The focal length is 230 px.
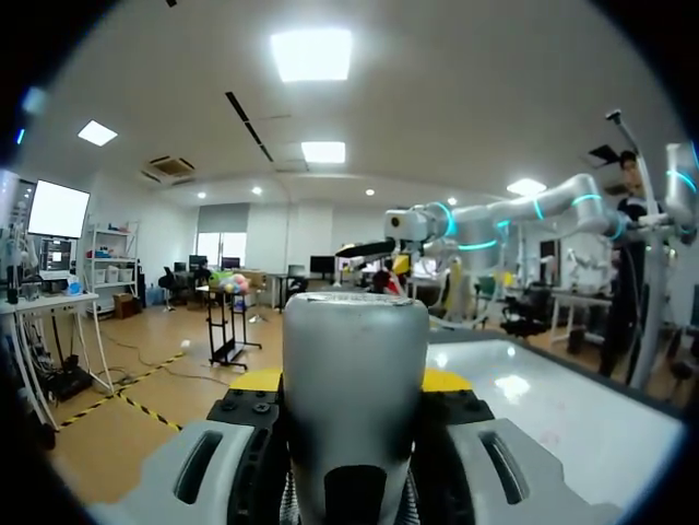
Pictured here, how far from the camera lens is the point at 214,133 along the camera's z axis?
85.86 inches

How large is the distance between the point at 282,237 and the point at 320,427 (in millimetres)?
4940

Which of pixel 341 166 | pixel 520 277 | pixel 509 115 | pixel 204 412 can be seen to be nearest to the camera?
pixel 204 412

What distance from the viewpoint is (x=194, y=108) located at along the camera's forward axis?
1.578 metres

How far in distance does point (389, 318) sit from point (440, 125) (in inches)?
114.55

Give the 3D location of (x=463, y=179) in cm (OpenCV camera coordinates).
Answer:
(195.2, -163.5, 361.8)

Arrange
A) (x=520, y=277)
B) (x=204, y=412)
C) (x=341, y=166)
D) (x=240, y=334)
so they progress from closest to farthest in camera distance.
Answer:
(x=204, y=412), (x=240, y=334), (x=341, y=166), (x=520, y=277)

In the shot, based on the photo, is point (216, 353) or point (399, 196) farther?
point (399, 196)

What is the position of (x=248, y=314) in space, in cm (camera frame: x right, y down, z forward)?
(-202.2, 82.8, 401.4)

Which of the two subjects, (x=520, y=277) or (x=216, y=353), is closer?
(x=216, y=353)

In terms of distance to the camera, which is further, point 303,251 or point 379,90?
point 303,251

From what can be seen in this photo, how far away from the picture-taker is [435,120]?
212.9 centimetres

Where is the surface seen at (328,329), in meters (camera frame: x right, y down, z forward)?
(-0.008, 0.017, 0.066)

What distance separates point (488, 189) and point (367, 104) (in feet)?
10.298

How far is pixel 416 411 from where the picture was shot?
0.237ft

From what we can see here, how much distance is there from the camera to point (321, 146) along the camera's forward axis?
2.827m

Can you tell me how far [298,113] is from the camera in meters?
2.081

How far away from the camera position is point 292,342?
0.237 feet

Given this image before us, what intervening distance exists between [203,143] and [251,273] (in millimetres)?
2028

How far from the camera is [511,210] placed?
0.700 meters

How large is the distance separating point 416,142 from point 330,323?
3.241 metres

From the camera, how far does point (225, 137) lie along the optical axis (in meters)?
2.328

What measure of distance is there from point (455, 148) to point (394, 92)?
53.12 inches
